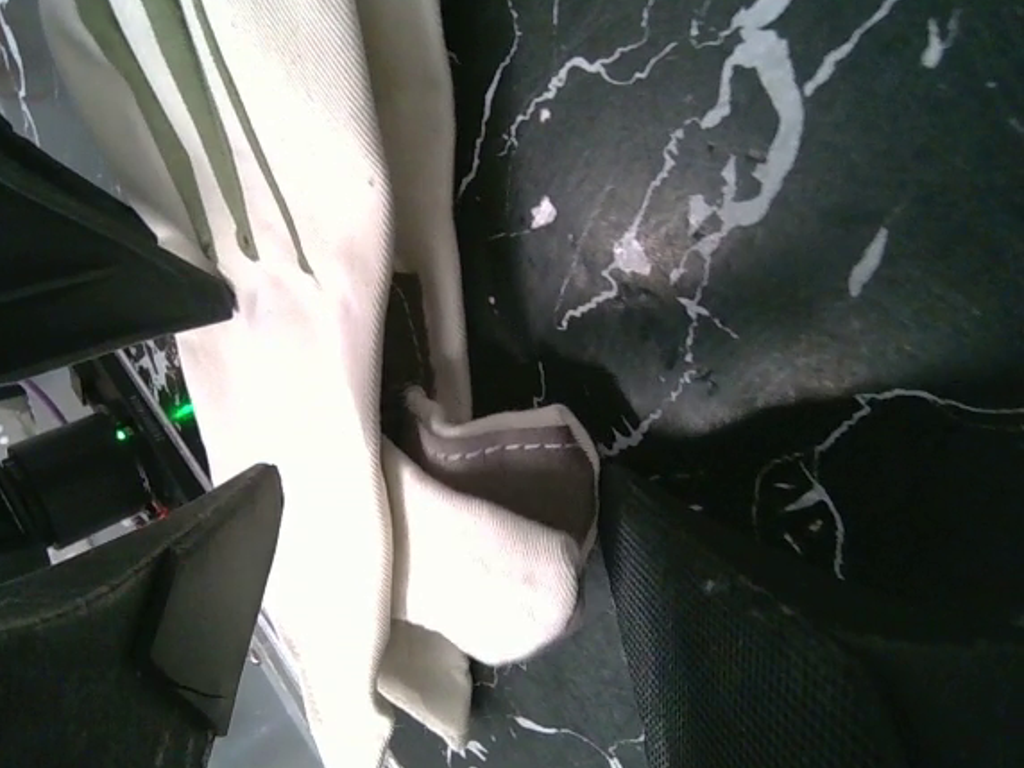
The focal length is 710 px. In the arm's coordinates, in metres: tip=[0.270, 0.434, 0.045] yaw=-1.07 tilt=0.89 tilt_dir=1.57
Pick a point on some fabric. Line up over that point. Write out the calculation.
Fabric: at (213, 68)
Where the gripper would land: (440, 477)
Offset right in the image ≈ -0.070 m
Offset up in the image ≈ 0.077 m
Image right, in the arm's axes = (cos(yaw), sin(yaw)) = (cos(-1.07), sin(-1.07)) = (0.480, -0.877)
Image up, in the arm's axes = (-sin(yaw), cos(yaw)) = (0.877, 0.480)
Move = offset right × image right + offset up × image up = -0.070 × (0.480, -0.877) + 0.077 × (0.877, 0.480) = (0.034, 0.098) m
Target = tip + move = (0.270, 0.434) + (0.034, 0.098) = (0.304, 0.532) m
Distance to move = √(0.034² + 0.098²) = 0.104 m
Lined up already (within 0.02 m)? 0.104 ≥ 0.02, so no
